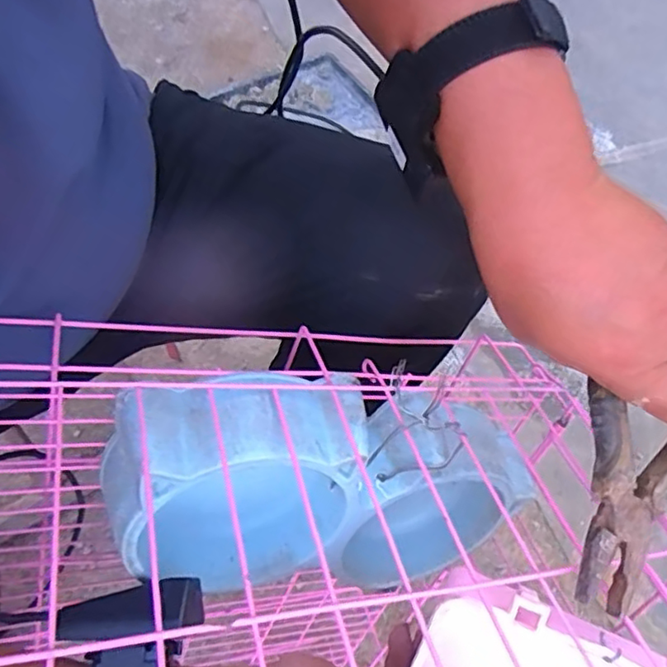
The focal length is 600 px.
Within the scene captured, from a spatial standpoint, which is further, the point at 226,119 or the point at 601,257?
the point at 226,119

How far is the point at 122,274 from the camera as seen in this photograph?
1.286ft

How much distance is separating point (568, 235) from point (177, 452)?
205 millimetres

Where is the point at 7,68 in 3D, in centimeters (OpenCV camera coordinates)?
(-11.1, -9.0, 20.4)

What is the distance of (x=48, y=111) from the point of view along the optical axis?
22.9 cm

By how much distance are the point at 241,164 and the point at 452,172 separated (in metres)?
0.183

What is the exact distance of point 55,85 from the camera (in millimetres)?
228

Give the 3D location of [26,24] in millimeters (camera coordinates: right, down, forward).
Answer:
(-106, -107, 207)

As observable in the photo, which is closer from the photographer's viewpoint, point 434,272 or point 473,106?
point 473,106

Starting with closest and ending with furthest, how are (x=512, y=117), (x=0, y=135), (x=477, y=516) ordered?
(x=0, y=135) → (x=512, y=117) → (x=477, y=516)

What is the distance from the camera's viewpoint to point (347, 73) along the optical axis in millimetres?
1170

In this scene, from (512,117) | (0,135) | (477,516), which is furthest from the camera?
(477,516)

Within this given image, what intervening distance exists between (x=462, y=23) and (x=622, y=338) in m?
0.154

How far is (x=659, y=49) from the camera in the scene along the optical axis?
143.3 cm

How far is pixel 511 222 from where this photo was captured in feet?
0.878

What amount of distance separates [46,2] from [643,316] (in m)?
0.263

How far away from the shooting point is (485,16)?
25.9 centimetres

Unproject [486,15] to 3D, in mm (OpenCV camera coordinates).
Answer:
(66, -137, 259)

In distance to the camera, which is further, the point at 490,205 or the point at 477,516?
the point at 477,516

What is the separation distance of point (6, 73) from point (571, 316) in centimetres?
24.0

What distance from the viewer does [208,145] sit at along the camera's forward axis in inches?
16.58

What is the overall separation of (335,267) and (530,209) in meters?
0.164

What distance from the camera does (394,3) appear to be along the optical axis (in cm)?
26.7
